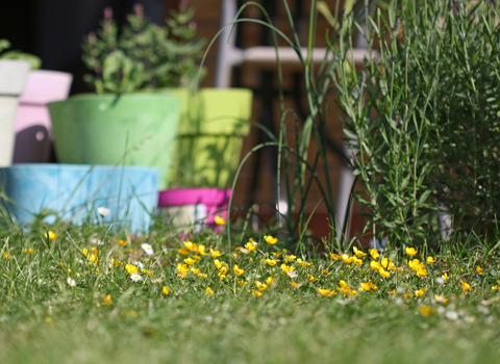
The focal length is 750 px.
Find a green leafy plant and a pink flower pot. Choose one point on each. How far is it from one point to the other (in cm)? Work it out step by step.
Green leafy plant: pixel (143, 53), depth ≈ 124.0 cm
Pink flower pot: pixel (38, 114), depth ≈ 124.0 cm
Difference in the image plane ≈ 20.1 cm
Depth difference = 124.0 − 124.0 = 0.0 cm
Distance = √(difference in the image plane² + depth difference²) = √(20.1² + 0.0²) = 20.1 cm
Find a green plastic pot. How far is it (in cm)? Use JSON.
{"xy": [117, 130], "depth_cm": 113.7}
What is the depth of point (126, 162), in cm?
115.3
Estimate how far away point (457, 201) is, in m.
0.935
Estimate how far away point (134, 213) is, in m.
1.131
